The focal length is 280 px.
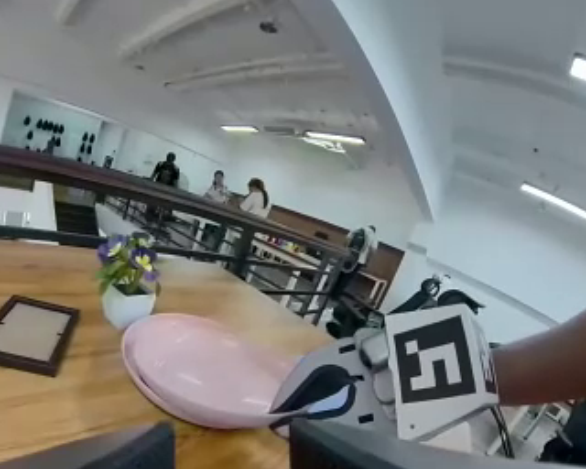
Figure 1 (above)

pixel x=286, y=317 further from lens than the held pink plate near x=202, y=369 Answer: yes
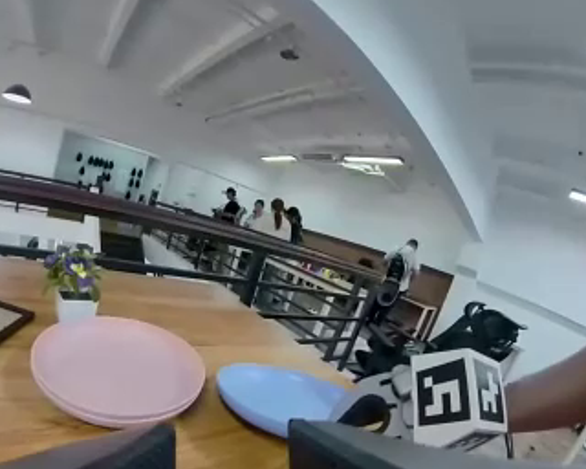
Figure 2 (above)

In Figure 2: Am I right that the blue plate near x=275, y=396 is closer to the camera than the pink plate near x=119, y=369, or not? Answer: no
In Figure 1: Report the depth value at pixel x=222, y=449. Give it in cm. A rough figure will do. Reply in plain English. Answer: Around 23 cm.
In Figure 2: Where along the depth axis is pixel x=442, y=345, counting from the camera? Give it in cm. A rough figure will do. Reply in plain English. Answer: I'd estimate 144 cm.
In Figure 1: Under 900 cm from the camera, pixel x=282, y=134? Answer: yes
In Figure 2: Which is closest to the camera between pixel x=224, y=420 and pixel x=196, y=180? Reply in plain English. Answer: Pixel x=224, y=420.
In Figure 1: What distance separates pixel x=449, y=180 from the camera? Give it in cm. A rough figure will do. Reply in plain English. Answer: Close to 502 cm.
